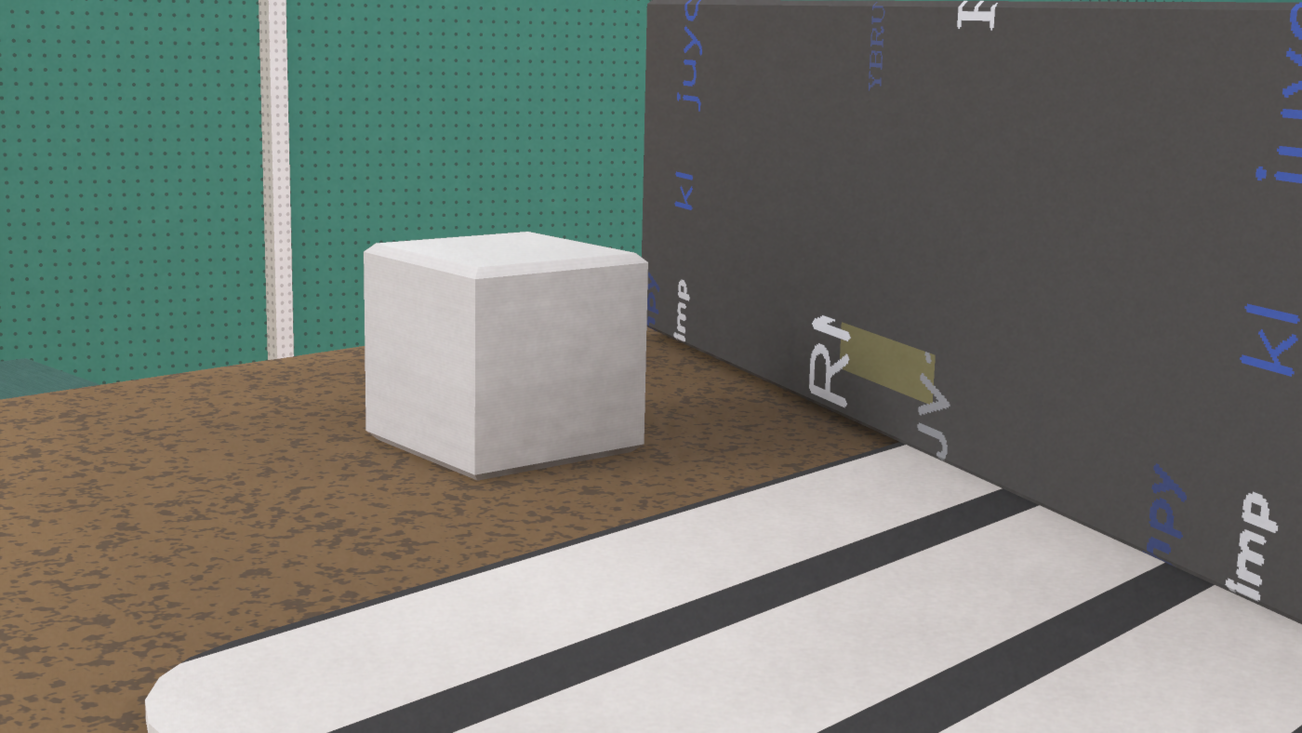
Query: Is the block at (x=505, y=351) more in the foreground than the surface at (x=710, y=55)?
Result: Yes
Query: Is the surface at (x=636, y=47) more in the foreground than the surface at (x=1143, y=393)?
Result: No
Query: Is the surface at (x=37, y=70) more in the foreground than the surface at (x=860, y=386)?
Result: No
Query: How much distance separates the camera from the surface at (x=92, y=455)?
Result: About 22.8 cm
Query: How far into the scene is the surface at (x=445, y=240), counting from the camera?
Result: About 23.8 cm
